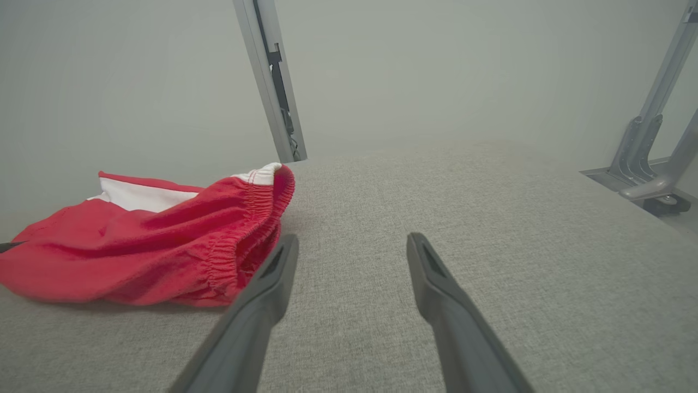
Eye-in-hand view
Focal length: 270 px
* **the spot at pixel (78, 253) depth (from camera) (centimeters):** 20.3
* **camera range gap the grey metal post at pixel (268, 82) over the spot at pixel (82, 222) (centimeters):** 35.5
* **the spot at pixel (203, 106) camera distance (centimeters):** 59.0
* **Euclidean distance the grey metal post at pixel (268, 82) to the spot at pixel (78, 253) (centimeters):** 50.6
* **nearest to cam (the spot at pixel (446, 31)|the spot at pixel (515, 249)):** spot at pixel (515, 249)
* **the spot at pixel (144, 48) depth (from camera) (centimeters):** 51.5
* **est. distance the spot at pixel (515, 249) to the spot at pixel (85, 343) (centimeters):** 29.6
